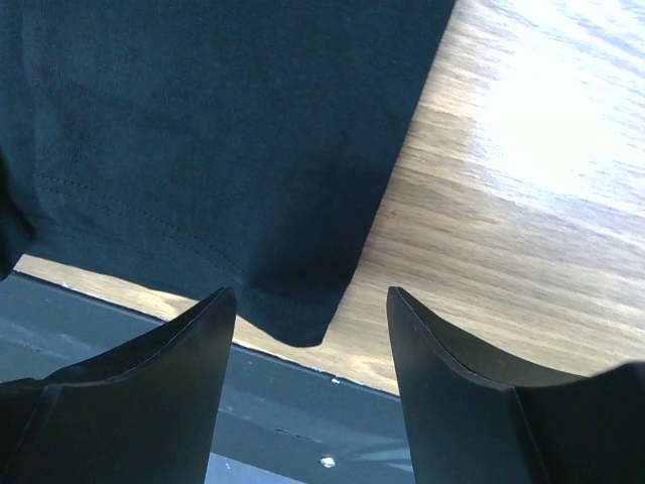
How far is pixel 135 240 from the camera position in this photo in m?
0.173

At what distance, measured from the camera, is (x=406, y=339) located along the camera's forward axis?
0.373 ft

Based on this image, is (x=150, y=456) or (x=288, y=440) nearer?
(x=150, y=456)

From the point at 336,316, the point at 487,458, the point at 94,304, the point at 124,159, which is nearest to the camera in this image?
the point at 487,458

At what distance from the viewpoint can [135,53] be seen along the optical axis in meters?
0.129

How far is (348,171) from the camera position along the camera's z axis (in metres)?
0.138

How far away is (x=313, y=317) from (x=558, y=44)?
13.0 cm

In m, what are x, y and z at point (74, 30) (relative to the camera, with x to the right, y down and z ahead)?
(-0.083, -0.070, 0.128)

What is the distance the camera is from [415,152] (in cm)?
13.1

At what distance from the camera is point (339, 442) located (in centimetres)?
24.3

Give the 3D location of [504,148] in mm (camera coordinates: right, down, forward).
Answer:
(57, -30, 125)

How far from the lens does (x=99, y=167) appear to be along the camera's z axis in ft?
0.510

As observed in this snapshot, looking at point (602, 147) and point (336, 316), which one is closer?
point (602, 147)

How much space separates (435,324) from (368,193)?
56 mm

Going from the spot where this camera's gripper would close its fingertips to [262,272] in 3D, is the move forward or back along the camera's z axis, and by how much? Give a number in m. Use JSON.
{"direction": "forward", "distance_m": 0.020}

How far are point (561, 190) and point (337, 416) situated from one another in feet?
0.559

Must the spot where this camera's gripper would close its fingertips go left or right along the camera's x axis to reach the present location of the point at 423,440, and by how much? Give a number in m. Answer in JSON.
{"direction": "right", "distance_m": 0.030}

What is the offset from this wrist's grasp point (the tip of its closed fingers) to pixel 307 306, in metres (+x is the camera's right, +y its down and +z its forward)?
(-0.002, 0.007, 0.024)

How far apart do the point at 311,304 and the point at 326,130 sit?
76mm

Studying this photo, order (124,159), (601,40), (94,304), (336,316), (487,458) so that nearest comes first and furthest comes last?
(487,458), (601,40), (124,159), (336,316), (94,304)

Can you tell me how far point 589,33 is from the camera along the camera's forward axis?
0.103 meters

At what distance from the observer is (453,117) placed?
0.122 metres

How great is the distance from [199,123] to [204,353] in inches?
3.12

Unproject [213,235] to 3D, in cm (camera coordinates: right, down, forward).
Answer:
(-4.7, -0.4, 16.5)

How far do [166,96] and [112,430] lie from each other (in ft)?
0.362

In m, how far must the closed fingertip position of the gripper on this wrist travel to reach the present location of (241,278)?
0.039
